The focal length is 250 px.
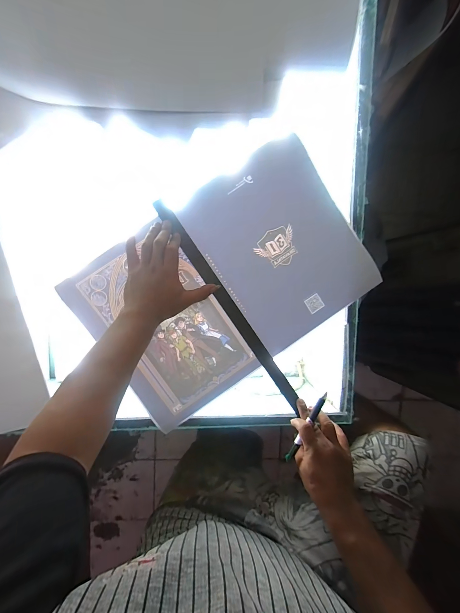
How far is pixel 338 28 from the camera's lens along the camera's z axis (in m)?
0.424

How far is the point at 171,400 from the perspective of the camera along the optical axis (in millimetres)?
447

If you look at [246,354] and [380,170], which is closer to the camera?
[246,354]

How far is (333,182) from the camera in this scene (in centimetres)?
47.9

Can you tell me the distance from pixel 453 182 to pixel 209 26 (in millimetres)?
1071

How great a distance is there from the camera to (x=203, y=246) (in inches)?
17.69

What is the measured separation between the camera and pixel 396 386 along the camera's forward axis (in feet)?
3.893

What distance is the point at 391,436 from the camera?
1.455 ft

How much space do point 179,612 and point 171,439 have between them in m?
1.066

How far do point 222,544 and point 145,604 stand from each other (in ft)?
0.347

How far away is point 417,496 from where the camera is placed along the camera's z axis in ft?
1.298

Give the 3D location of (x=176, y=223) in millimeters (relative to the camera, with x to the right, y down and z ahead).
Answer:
(-91, -141, 427)

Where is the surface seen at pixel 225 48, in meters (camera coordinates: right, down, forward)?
(-0.009, -0.507, 0.493)

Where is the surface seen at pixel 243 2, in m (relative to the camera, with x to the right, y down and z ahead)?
(0.025, -0.547, 0.454)

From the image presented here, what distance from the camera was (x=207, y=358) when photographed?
17.72 inches

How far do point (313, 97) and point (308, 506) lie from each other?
0.737m

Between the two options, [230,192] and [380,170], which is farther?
[380,170]

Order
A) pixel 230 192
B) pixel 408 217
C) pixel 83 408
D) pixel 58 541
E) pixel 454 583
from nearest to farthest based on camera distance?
pixel 58 541
pixel 83 408
pixel 230 192
pixel 454 583
pixel 408 217

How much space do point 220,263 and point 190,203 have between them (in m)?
0.115

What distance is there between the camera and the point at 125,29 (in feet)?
1.470

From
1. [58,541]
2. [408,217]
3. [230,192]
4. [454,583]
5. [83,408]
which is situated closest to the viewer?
[58,541]

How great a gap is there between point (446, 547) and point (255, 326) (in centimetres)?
118.9

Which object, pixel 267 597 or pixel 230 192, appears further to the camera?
pixel 230 192
